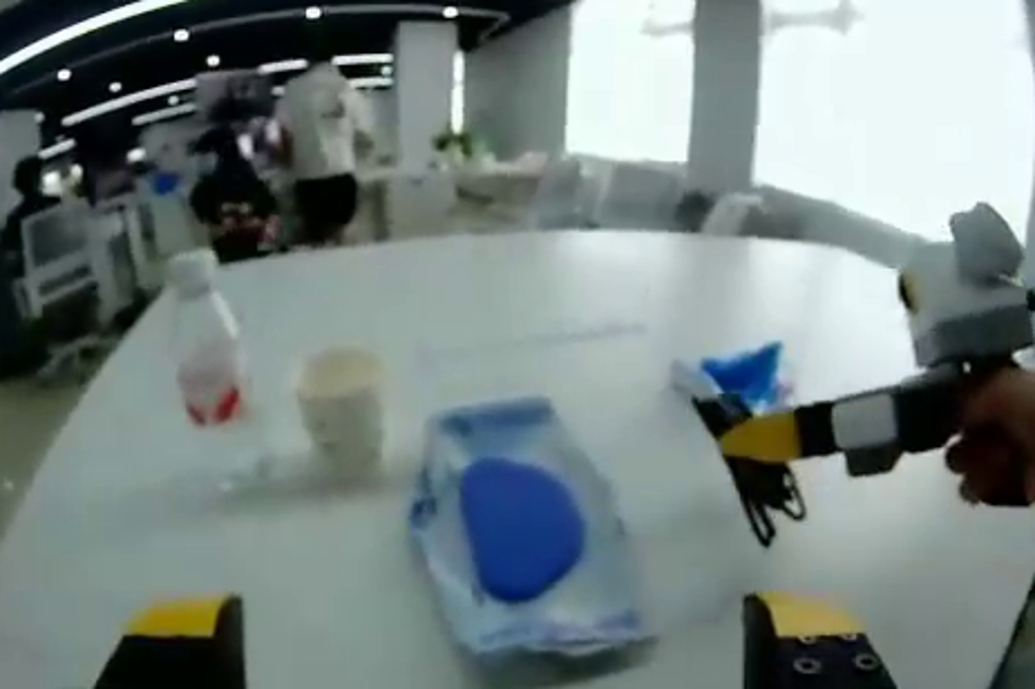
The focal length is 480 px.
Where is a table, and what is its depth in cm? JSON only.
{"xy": [497, 280], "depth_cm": 76.4}
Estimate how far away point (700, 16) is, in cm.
217.0
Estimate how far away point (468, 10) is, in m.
3.916
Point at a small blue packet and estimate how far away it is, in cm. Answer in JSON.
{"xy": [736, 370], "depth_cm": 43.3}
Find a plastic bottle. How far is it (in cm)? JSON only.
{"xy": [206, 347], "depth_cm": 26.4}
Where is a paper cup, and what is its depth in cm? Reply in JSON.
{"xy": [343, 406], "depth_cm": 29.9}
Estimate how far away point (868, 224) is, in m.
1.696
